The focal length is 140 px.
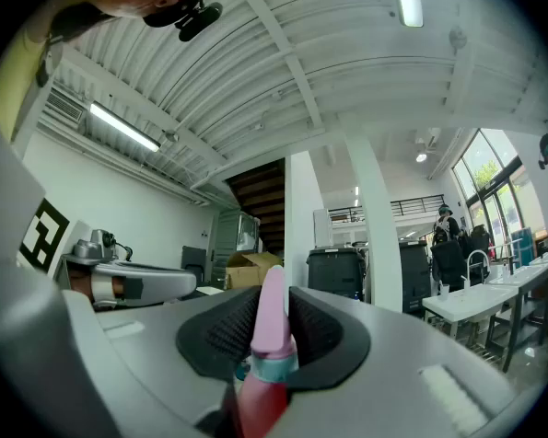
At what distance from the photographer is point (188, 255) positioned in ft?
9.336

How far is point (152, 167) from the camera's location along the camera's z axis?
2.334m

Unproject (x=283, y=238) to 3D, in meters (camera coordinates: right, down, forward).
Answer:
(0.224, 0.481, 3.343)

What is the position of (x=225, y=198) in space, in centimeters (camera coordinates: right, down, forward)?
(-121.4, -51.7, 334.0)

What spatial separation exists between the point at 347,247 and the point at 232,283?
1.299m

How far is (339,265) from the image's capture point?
49.80 inches

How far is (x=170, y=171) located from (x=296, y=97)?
2.851m

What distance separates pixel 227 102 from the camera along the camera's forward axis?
132.5 centimetres

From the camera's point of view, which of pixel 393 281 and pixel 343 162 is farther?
pixel 343 162

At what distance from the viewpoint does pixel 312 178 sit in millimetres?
3078

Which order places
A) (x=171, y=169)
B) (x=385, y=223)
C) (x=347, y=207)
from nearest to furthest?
(x=385, y=223) < (x=171, y=169) < (x=347, y=207)

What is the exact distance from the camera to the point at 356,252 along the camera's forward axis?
1.256 m

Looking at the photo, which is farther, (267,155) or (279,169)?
(279,169)

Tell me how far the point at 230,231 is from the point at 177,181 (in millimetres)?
2205

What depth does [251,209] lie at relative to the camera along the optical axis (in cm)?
310.5

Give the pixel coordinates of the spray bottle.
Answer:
[272, 330]

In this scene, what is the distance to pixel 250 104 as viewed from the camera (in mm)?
1366

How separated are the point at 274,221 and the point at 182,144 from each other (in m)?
2.277
